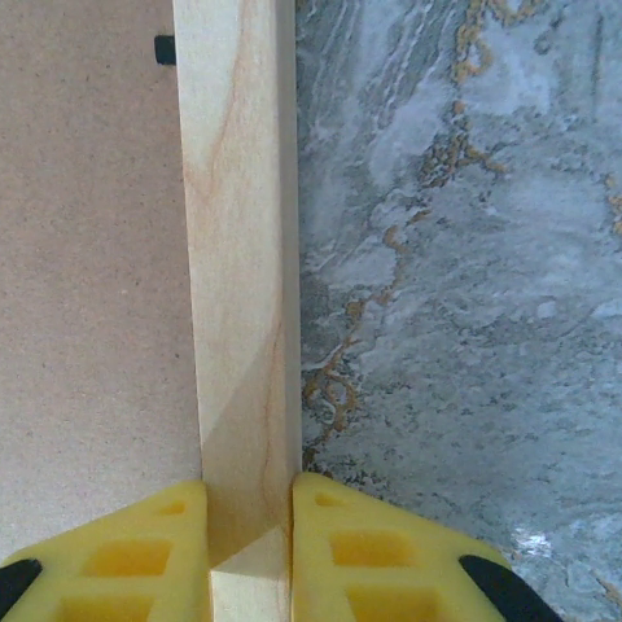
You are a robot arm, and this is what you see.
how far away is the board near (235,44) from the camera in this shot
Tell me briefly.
Looks like 0.075 metres.

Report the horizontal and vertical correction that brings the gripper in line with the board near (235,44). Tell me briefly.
Just 0.002 metres left and 0.076 metres up.

